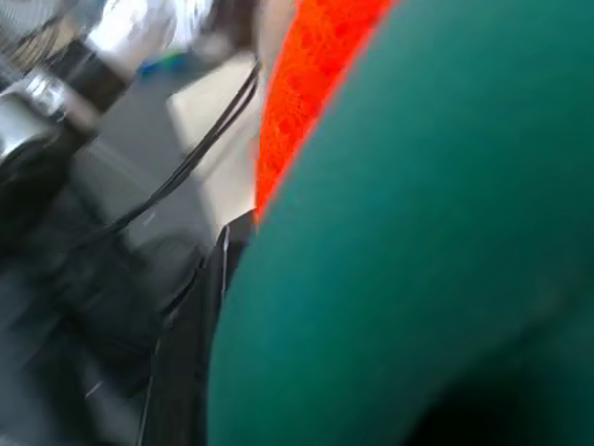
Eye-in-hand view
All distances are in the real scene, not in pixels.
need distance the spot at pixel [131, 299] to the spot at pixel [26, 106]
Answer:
0.542 m
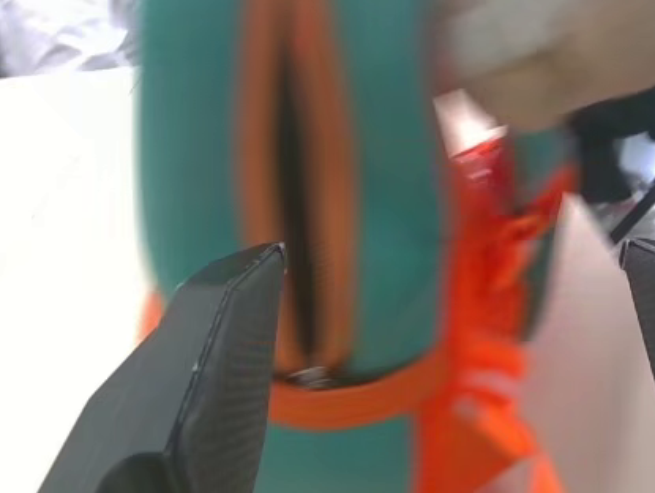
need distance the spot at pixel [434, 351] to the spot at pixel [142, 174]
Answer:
0.078 m
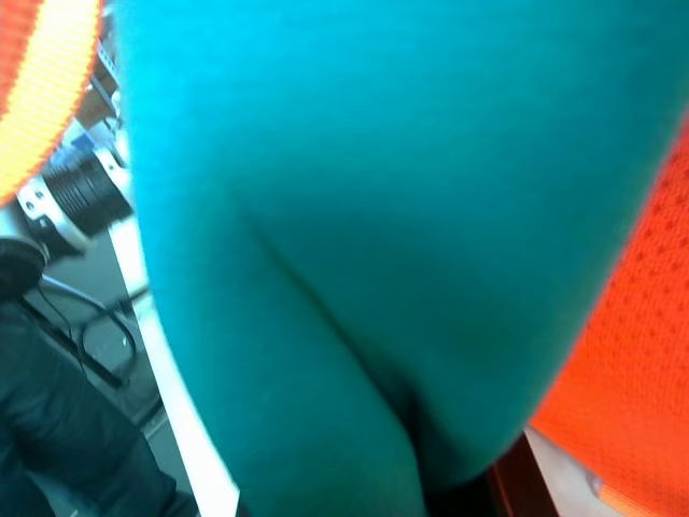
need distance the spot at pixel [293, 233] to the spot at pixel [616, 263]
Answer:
0.048 m
